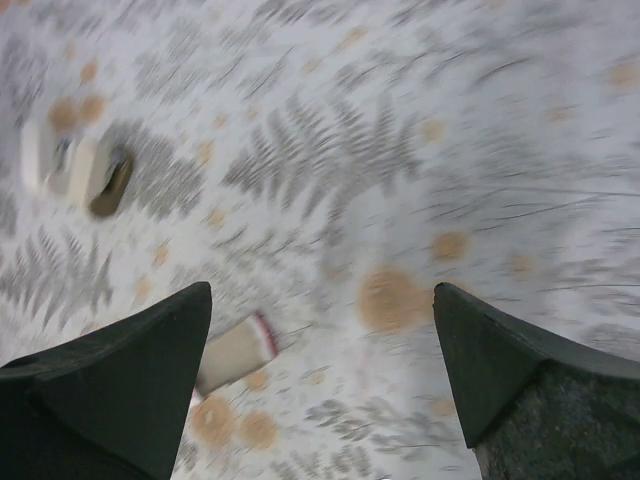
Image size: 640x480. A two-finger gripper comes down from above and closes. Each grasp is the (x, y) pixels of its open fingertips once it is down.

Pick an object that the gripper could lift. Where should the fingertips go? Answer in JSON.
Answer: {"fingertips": [[251, 299], [278, 377]]}

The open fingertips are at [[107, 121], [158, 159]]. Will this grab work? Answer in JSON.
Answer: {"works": false, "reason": "slips"}

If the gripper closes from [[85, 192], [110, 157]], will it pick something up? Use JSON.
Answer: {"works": false, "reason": "too_narrow"}

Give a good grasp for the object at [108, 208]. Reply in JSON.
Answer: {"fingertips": [[68, 208], [137, 164]]}

